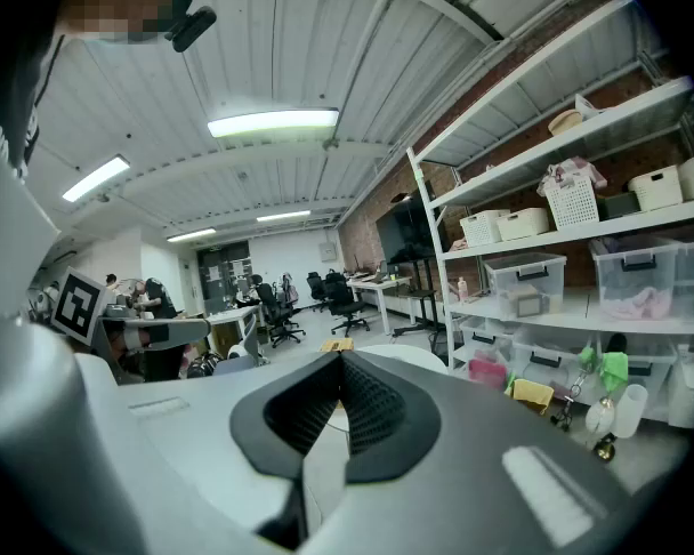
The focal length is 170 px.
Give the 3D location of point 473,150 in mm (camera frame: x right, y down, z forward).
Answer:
(1086, -1063, 1073)

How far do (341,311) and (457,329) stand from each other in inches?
61.62

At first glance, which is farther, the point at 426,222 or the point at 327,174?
the point at 327,174

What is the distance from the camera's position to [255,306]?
245.1 centimetres

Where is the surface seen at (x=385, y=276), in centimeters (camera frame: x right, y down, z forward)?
(57.9, -0.6, 259.7)

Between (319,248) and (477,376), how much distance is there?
4.457 m

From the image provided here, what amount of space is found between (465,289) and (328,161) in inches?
100.92

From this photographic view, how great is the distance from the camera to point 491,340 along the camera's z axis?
0.882 metres

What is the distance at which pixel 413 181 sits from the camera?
6.598ft

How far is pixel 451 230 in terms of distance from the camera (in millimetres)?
1718

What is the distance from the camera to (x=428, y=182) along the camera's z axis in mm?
1320

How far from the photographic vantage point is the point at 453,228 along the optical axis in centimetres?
168.1

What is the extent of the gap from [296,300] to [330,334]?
3.321 feet

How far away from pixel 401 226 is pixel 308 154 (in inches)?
59.09

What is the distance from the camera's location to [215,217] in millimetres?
2996

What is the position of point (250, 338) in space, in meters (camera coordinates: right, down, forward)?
(-0.718, 0.466, 1.170)

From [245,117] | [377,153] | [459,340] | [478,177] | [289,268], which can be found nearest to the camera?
[478,177]

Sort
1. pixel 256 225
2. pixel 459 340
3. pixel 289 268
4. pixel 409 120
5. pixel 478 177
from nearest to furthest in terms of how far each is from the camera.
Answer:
pixel 478 177 → pixel 459 340 → pixel 409 120 → pixel 256 225 → pixel 289 268

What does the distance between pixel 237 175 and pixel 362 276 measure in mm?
2818

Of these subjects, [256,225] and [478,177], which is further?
[256,225]

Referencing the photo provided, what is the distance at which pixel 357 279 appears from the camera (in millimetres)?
3444

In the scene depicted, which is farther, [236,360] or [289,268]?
[289,268]

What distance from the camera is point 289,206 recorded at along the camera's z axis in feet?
11.394
